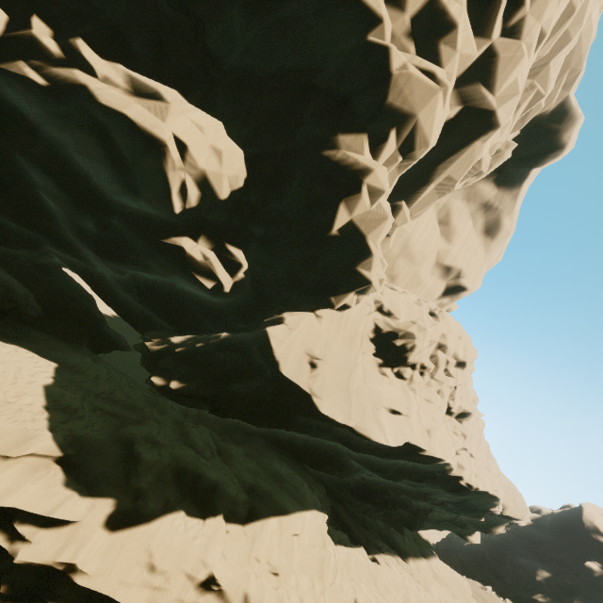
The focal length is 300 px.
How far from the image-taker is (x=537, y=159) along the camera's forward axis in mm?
23234

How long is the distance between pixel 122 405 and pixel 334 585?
11799 mm

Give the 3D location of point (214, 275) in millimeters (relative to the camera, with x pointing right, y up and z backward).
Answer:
(-3550, 1055, -12281)

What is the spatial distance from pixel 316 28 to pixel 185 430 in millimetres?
17890

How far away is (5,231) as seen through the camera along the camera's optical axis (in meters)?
13.5

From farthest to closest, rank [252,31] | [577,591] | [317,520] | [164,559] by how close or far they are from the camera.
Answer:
1. [577,591]
2. [317,520]
3. [252,31]
4. [164,559]

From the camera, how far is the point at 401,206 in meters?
17.4

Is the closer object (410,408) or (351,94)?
(351,94)

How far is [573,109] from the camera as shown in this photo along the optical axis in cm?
2114

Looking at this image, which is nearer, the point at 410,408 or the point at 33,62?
the point at 33,62

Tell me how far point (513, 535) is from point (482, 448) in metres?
46.2

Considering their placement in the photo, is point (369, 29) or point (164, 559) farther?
point (369, 29)

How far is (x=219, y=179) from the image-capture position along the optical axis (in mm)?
10609

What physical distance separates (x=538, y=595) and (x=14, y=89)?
72253 mm

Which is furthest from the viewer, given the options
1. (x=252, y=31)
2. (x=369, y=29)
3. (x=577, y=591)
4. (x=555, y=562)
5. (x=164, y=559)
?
(x=555, y=562)

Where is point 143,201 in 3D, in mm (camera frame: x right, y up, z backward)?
(-5856, 3723, -11188)

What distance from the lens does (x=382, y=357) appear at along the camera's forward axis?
15648 mm

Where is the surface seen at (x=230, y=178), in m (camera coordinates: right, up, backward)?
(-2.56, 4.43, -10.86)

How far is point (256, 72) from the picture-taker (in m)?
12.2

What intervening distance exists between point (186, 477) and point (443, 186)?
19337mm

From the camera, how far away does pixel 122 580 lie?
812 cm

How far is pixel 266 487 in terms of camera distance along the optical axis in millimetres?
13422

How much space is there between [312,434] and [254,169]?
1055 cm
